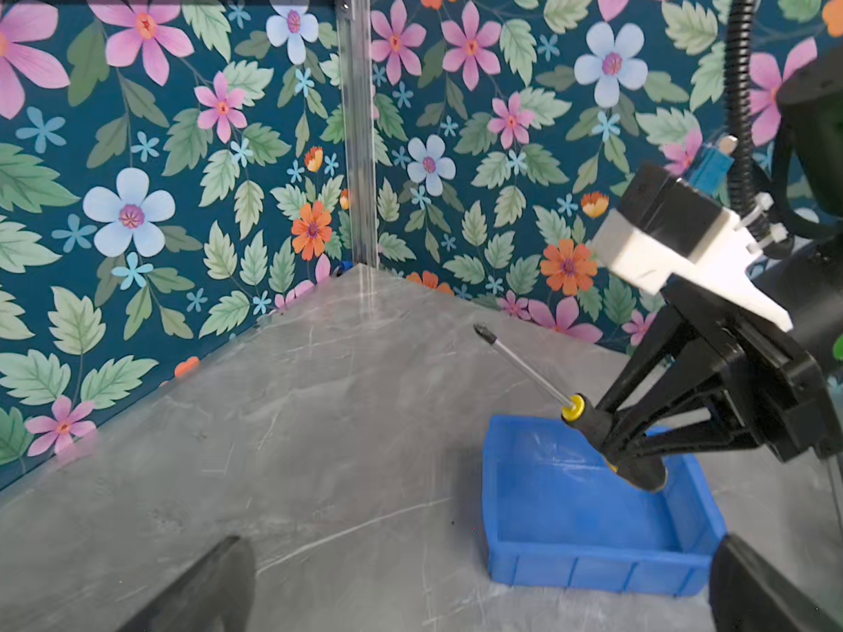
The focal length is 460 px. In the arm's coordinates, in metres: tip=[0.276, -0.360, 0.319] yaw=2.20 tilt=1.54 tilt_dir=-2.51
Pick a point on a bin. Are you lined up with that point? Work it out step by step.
Bin: pixel (594, 571)
Spot straight below the gripper: below the picture
Offset right in the picture: about 0.110 m
Offset up in the picture: about 0.173 m
Picture right, in the arm's axes = (cos(yaw), sin(yaw)) = (cos(2.20), sin(2.20)) = (-0.589, 0.808)
Picture up, in the arm's axes = (-sin(yaw), cos(yaw)) = (-0.808, -0.589)
Move = offset right * picture right + offset up * picture up = 0.110 * (-0.589, 0.808) + 0.173 * (-0.808, -0.589) = (-0.205, -0.013) m
Goal = tip + move = (0.276, -0.360) + (-0.205, -0.013) = (0.071, -0.373) m
Distance to move = sqrt((-0.205)^2 + (-0.013)^2) = 0.205 m
Lined up (within 0.02 m)? 0.205 >= 0.02, so no
